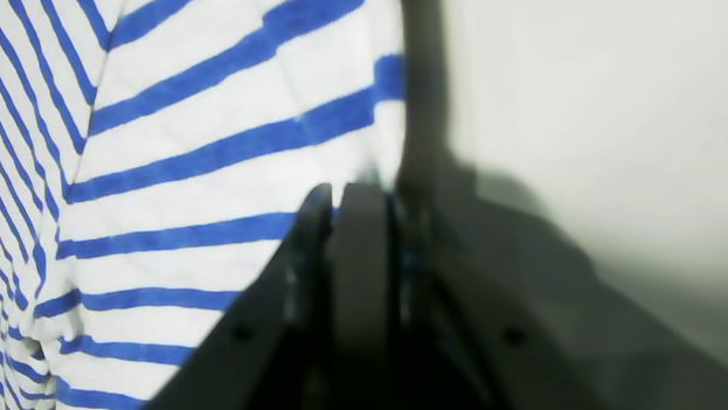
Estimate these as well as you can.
Question: Depth of the spot at pixel (494, 384) from the viewer?
1. 7 cm
2. 4 cm
Answer: 1.

Question: I'm trying to figure out if the spot at pixel (185, 397) or the spot at pixel (422, 152) is closer to the camera. Which?
1. the spot at pixel (422, 152)
2. the spot at pixel (185, 397)
Answer: 2.

Question: i need the depth for the spot at pixel (482, 299)
1. 9 cm
2. 4 cm
3. 2 cm
Answer: 1.

Question: Are the camera and the spot at pixel (362, 335) separated by more than 20 cm?
1. Yes
2. No
Answer: 2.

